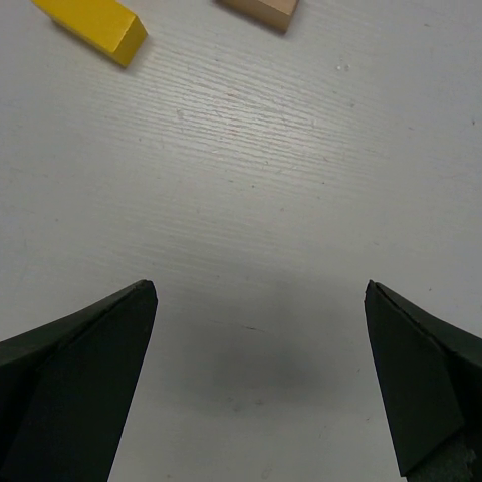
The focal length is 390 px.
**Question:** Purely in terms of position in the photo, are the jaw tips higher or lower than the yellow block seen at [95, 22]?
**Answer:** lower

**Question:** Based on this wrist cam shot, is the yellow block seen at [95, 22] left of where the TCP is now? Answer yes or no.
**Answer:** yes

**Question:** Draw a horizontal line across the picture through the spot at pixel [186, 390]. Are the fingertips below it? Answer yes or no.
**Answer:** no

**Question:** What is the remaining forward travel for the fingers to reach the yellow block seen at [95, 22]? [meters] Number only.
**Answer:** 0.143

